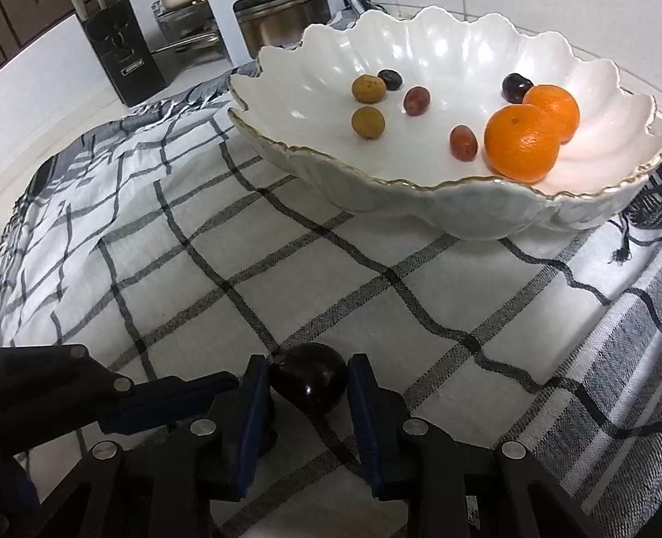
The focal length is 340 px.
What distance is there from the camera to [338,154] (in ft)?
0.68

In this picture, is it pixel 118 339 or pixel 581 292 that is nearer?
pixel 581 292

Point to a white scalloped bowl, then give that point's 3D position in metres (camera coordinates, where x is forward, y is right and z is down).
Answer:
[466, 214], at (0.109, 0.047, -0.019)

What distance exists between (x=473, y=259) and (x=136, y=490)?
15.9cm

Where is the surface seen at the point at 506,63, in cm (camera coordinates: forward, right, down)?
(22.5, 15.9, -18.1)

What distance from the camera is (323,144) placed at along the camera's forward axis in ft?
0.70

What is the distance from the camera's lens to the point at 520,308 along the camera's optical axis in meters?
0.13

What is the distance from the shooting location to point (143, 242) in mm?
209

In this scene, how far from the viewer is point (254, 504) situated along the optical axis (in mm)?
100

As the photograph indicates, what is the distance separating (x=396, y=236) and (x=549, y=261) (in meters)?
0.08

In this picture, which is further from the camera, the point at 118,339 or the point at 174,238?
the point at 174,238

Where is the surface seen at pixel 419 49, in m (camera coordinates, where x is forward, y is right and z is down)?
(0.255, 0.086, -0.203)

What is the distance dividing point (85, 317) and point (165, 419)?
0.12m

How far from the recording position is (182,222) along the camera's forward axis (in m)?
0.21

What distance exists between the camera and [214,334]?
0.15 metres

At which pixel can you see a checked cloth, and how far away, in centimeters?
(248, 253), 18.3 centimeters

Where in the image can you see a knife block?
(121, 47)

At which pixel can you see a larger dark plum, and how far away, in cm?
(309, 378), 11.3 cm

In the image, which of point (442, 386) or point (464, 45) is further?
point (464, 45)

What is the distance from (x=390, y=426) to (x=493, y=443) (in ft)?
0.17

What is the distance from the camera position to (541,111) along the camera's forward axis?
143 mm
